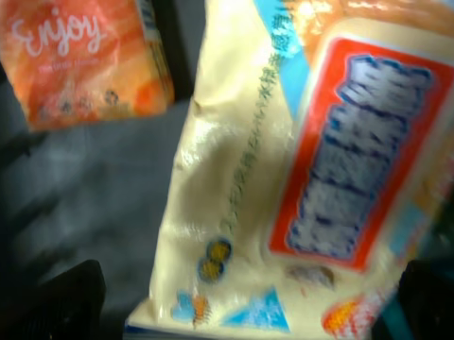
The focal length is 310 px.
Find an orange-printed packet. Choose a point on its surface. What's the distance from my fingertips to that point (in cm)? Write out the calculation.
Where the fingertips would meet: at (248, 278), depth ≈ 9.5 cm
Orange-printed packet: at (79, 47), depth ≈ 10.4 cm
Forward = object depth − fingertip depth = 10.4 − 9.5 = 0.9 cm
Right of the fingertips ≈ -5.8 cm
Down from the fingertips ≈ -7.6 cm
Total distance = √(forward² + right² + down²) = √(0.9² + (-5.8)² + (-7.6)²) = 9.6 cm
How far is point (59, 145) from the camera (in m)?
0.14
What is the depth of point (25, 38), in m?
0.10
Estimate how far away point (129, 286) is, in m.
0.17
